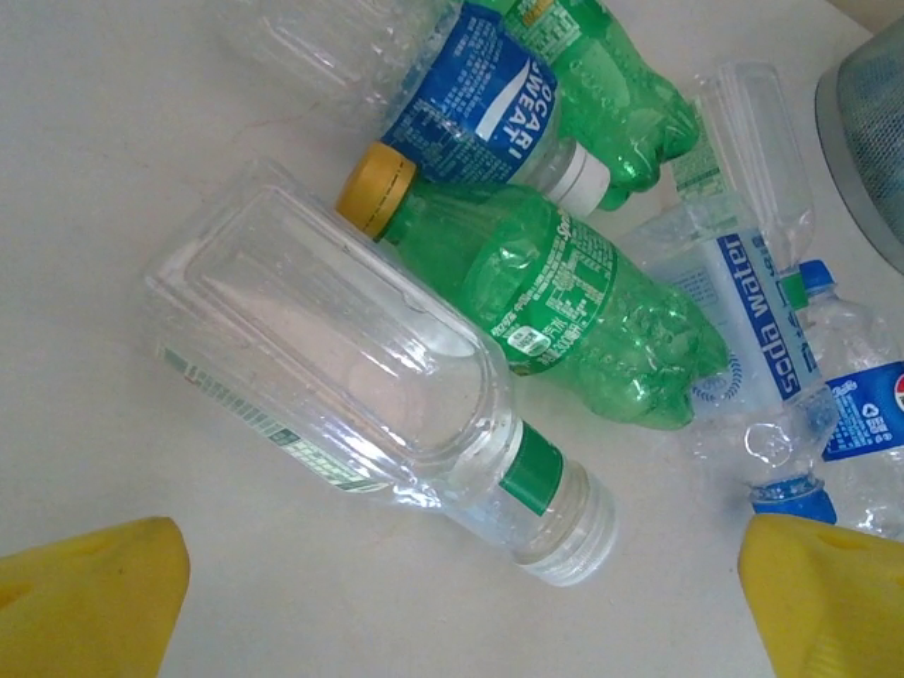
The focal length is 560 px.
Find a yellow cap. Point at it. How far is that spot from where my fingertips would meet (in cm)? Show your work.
Where the fingertips would meet: at (462, 544), depth ≈ 9.4 cm
Yellow cap: at (377, 184), depth ≈ 17.9 cm
Forward = object depth − fingertip depth = 17.9 − 9.4 = 8.5 cm
Right of the fingertips ≈ -2.6 cm
Down from the fingertips ≈ -8.5 cm
Distance = √(forward² + right² + down²) = √(8.5² + (-2.6)² + (-8.5)²) = 12.3 cm
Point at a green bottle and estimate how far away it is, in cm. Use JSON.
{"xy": [569, 310], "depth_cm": 18.7}
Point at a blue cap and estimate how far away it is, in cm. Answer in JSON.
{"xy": [817, 278], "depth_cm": 31.5}
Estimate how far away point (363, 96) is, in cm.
19.5
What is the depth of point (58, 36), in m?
0.18
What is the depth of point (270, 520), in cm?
17.7
